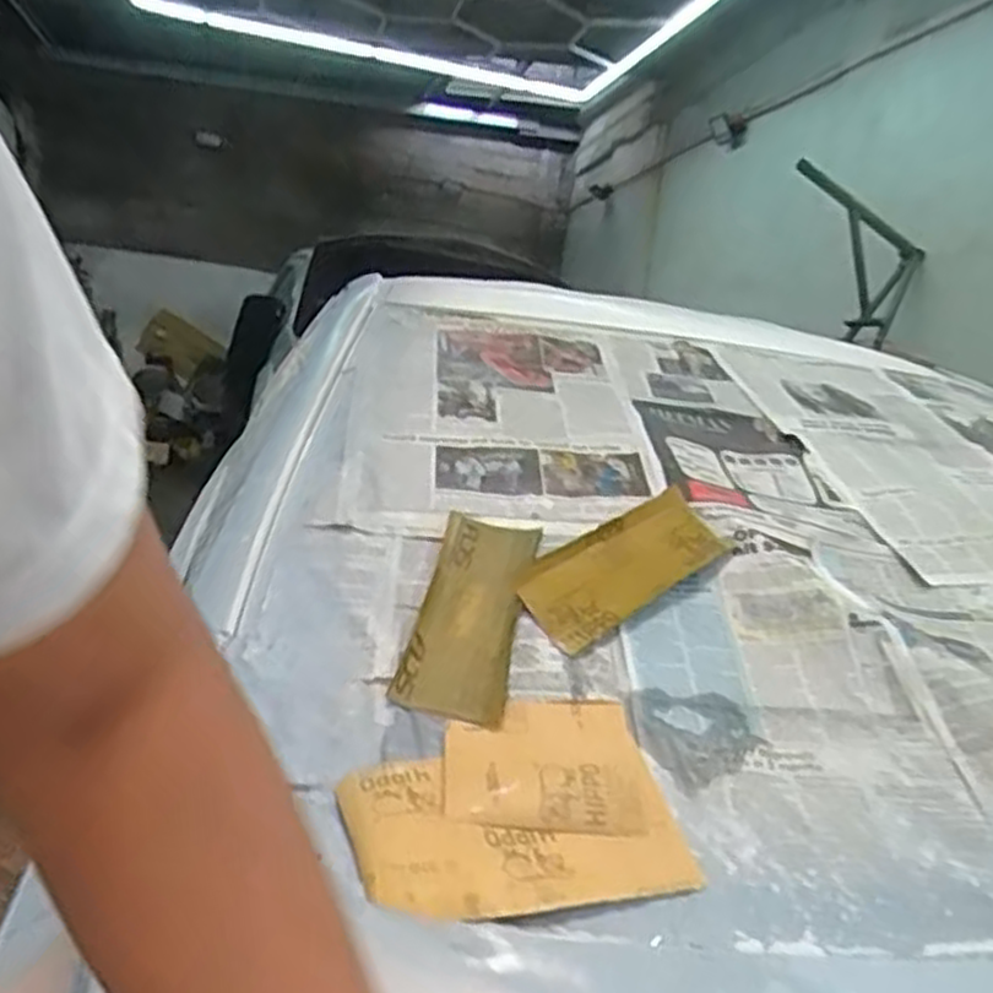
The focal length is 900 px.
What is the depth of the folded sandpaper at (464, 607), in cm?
77.5
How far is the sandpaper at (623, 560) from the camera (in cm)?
82.9
